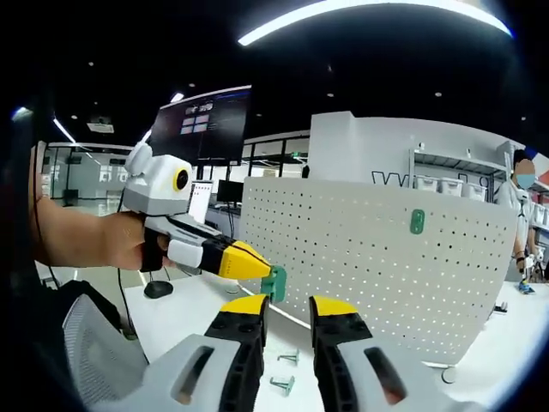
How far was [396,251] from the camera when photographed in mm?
284

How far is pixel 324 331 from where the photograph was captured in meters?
0.067

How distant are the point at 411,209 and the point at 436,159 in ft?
7.429

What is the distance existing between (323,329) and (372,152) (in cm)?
297.6

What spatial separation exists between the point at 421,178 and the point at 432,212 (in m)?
1.923

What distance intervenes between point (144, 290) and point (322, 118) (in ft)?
10.733

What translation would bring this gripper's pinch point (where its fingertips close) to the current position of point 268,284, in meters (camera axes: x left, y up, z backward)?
(0.026, -0.016, -0.038)

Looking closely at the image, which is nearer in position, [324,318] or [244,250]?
[324,318]

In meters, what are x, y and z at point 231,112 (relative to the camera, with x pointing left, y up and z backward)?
(0.213, 0.396, -0.629)

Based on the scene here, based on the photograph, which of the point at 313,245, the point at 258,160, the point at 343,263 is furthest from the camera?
the point at 258,160

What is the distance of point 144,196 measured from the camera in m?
0.132

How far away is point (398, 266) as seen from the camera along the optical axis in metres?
0.280

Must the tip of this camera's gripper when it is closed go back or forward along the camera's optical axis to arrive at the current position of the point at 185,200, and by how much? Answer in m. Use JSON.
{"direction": "forward", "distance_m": 0.068}

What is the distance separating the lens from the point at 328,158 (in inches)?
110.58

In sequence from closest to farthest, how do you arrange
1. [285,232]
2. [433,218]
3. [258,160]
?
[433,218] → [285,232] → [258,160]

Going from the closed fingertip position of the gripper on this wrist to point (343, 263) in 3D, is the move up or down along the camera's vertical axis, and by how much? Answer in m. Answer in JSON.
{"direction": "down", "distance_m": 0.053}

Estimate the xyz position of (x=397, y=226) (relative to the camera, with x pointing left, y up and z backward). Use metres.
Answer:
(-0.207, -0.028, -0.285)

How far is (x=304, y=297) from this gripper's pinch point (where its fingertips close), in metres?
0.328

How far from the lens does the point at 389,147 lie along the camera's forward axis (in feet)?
7.722

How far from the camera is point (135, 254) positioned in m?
0.151

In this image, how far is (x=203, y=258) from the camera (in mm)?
145

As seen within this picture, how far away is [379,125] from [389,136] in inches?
9.89

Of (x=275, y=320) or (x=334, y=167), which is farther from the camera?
(x=334, y=167)

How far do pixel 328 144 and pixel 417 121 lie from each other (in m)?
1.599

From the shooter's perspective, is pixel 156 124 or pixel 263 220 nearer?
pixel 263 220

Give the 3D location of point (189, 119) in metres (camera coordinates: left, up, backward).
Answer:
(0.439, 0.419, -0.677)

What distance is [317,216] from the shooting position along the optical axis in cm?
39.2
